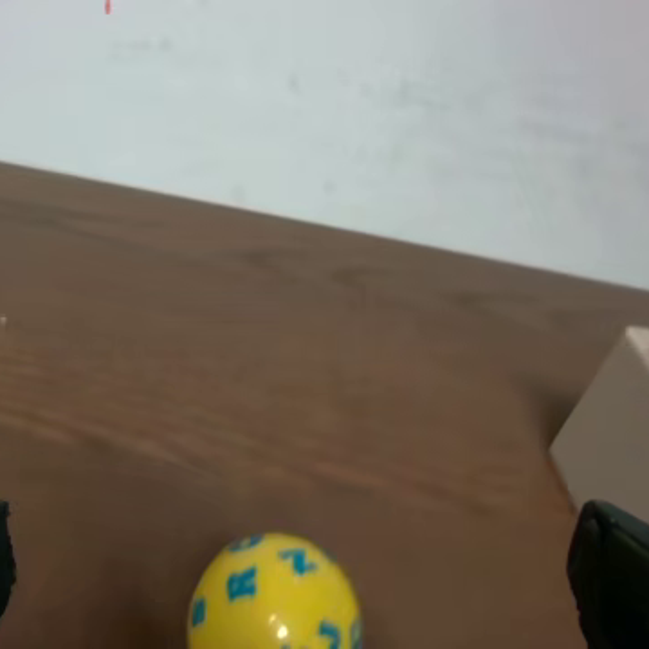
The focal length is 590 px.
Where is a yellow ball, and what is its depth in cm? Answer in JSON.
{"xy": [273, 601], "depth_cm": 20.7}
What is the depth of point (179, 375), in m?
0.383
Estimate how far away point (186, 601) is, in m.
0.261
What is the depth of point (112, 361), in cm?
38.2
